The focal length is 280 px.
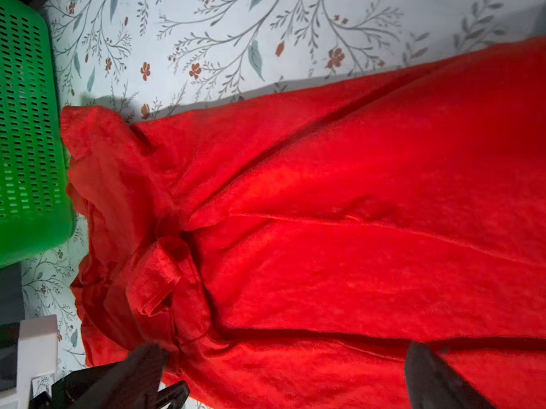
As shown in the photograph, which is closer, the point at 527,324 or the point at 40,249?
the point at 527,324

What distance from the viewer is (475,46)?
0.152 metres

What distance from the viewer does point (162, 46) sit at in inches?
11.24

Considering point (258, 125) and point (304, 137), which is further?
point (258, 125)

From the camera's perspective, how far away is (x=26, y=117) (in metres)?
0.359

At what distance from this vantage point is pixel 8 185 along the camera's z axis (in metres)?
0.336

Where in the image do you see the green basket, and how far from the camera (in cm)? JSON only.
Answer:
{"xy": [9, 130], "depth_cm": 33.9}

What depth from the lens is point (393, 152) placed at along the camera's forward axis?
170mm

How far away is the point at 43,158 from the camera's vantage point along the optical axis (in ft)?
1.222

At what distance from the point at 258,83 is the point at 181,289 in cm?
18.7

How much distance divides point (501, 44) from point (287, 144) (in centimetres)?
13.4

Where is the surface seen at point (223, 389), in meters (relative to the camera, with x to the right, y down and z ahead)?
(-0.045, 0.160, 0.262)

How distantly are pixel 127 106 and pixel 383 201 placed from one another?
0.966 feet

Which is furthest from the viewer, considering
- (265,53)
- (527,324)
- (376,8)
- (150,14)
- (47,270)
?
(47,270)

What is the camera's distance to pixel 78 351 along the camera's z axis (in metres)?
0.431

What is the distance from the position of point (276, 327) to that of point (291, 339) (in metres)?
0.017

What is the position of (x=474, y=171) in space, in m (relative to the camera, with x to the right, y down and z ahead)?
(0.115, -0.018, 0.153)

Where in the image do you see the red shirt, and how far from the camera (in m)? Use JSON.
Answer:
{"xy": [374, 215], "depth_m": 0.179}

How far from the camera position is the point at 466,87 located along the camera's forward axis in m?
0.140
